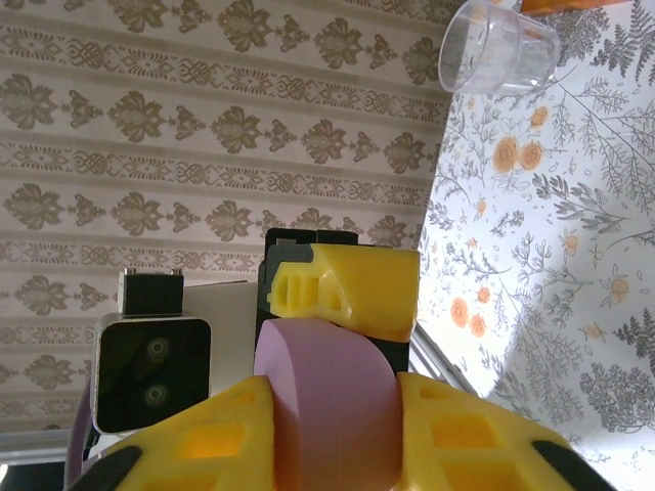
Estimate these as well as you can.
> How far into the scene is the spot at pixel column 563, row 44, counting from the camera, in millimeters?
378 mm
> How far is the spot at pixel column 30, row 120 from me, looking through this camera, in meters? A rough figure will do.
0.52 m
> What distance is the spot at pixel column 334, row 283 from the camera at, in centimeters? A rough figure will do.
11 cm
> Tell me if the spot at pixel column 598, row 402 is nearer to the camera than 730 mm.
yes
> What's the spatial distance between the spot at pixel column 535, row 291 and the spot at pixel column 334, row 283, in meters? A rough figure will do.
0.35 m
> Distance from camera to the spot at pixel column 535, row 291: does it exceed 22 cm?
yes
